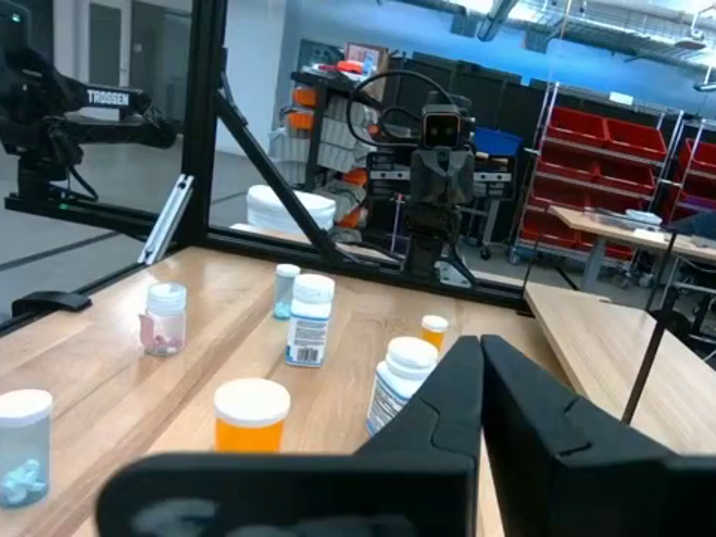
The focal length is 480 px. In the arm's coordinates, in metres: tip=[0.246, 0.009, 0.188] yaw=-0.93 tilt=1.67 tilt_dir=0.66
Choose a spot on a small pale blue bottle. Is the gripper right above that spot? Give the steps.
Small pale blue bottle: pixel (18, 410)
Where the gripper would land: below the image
Gap right in the image ≈ -0.208 m
Gap up in the image ≈ 0.125 m
Image right, in the arm's axes = (cos(yaw), sin(yaw)) = (cos(-0.93), sin(-0.93)) = (0.598, -0.802)
Image up, in the arm's axes = (-sin(yaw), cos(yaw)) = (0.802, 0.598)
Move = gap right · image right + gap up · image up = -0.208 · (0.598, -0.802) + 0.125 · (0.802, 0.598) = (-0.024, 0.242) m
Target = tip + move = (0.246, 0.009) + (-0.024, 0.242) = (0.222, 0.251) m
Distance to move = √((-0.024)² + 0.242²) = 0.243 m
Lined up (within 0.02 m)? 0.243 ≥ 0.02, so no
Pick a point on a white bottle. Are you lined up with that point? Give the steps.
White bottle: pixel (409, 363)
Where the gripper would land: below the image
Gap right in the image ≈ -0.004 m
Gap up in the image ≈ 0.227 m
Image right, in the arm's axes = (cos(yaw), sin(yaw)) = (cos(-0.93), sin(-0.93)) = (0.598, -0.802)
Image up, in the arm's axes = (-sin(yaw), cos(yaw)) = (0.802, 0.598)
Move = gap right · image right + gap up · image up = -0.004 · (0.598, -0.802) + 0.227 · (0.802, 0.598) = (0.180, 0.139) m
Target = tip + move = (0.246, 0.009) + (0.180, 0.139) = (0.426, 0.148) m
Distance to move = √(0.180² + 0.139²) = 0.227 m
Lined up (within 0.02 m)? 0.227 ≥ 0.02, so no
